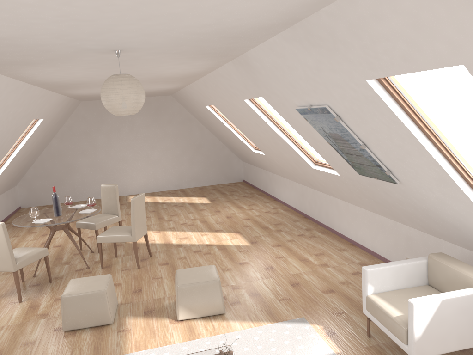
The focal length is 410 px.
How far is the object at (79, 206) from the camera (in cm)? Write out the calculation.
Endpoints: (70, 207), (86, 205)
Physical span ≈ 25.8 cm
Apparent span = √((86 − 70)² + (207 − 205)²) = 16 px
Depth = focal length × physical span / apparent span = 410 × 25.8 / 16 = 661.1 cm
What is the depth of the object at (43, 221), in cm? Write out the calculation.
Endpoints: (32, 222), (52, 219)
Physical span ≈ 27.6 cm
Apparent span = √((52 − 32)² + (222 − 219)²) = 20 px
Depth = focal length × physical span / apparent span = 410 × 27.6 / 20 = 565.8 cm
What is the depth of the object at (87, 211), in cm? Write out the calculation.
Endpoints: (78, 212), (96, 209)
Physical span ≈ 26.7 cm
Apparent span = √((96 − 78)² + (212 − 209)²) = 18 px
Depth = focal length × physical span / apparent span = 410 × 26.7 / 18 = 608.2 cm
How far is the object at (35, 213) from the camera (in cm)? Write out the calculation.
Endpoints: (34, 206), (34, 219)
Physical span ≈ 18.1 cm
Apparent span = 219 − 206 = 13 px
Depth = focal length × physical span / apparent span = 410 × 18.1 / 13 = 570.8 cm
